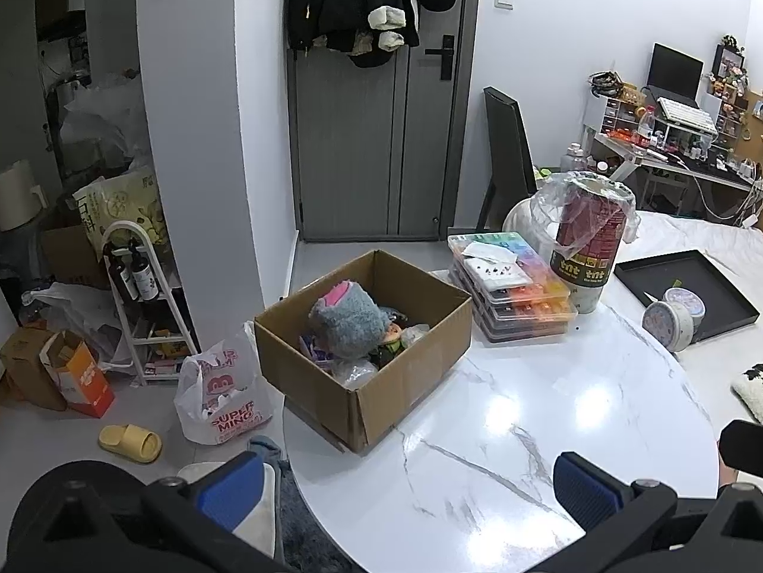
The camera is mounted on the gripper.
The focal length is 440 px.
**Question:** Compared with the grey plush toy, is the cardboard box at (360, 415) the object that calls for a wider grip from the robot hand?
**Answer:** yes

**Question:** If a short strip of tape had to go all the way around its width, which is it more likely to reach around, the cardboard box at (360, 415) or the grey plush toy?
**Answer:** the grey plush toy

